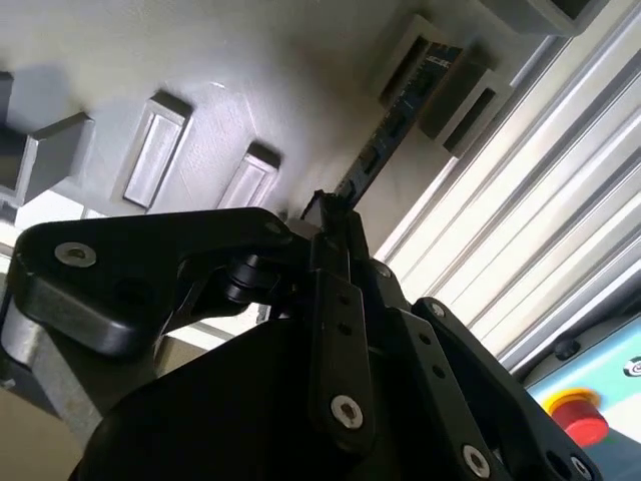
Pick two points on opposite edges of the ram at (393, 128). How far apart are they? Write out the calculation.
True size ~ 6.5 cm
Opposite edges: (350, 201), (444, 44)
Apparent size = sqrt((444 - 350)**2 + (201 - 44)**2) = 183 px
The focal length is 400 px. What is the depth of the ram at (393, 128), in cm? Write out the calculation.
Depth = focal length * true size / apparent size = 400 * 6.5 / 183 = 14.2 cm
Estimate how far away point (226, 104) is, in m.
0.18
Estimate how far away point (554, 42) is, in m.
0.18
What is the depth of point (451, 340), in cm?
10.5
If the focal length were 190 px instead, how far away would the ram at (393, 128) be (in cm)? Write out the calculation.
Depth = focal length * true size / apparent size = 190 * 6.5 / 183 = 6.7 cm
